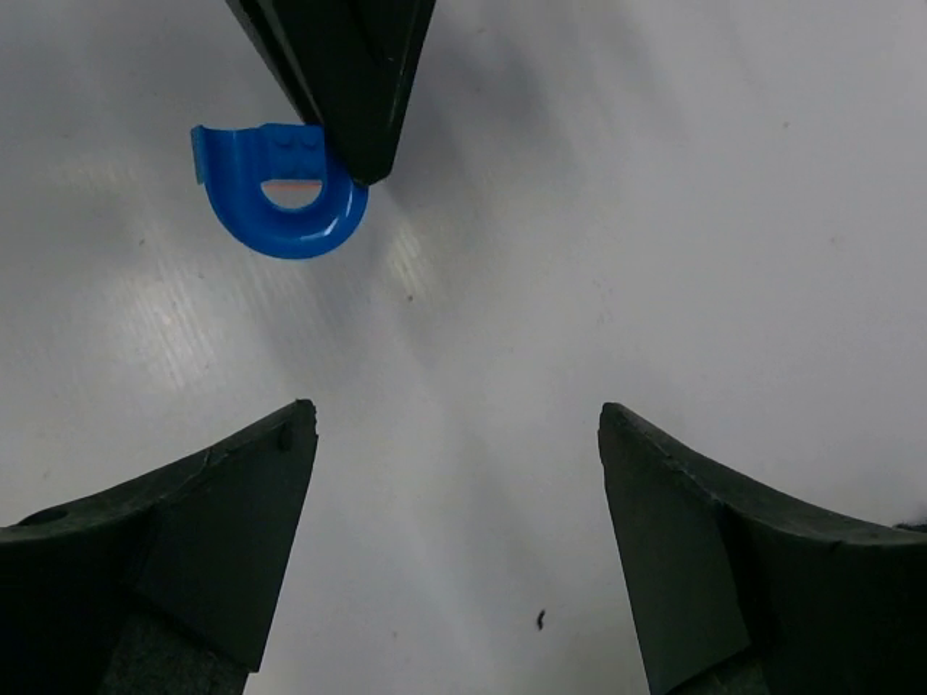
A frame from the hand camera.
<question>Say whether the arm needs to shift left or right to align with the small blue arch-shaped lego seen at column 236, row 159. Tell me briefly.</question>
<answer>From what I can see, left.</answer>
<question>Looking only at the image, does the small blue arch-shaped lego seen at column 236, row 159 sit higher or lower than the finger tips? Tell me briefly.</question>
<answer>The small blue arch-shaped lego seen at column 236, row 159 is higher in the image.</answer>
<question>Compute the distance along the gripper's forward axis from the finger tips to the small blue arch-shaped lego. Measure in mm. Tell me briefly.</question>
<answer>Approximately 63 millimetres.</answer>
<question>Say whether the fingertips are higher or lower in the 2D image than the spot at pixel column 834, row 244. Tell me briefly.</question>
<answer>In the 2D image, the fingertips appear lower than the spot at pixel column 834, row 244.</answer>
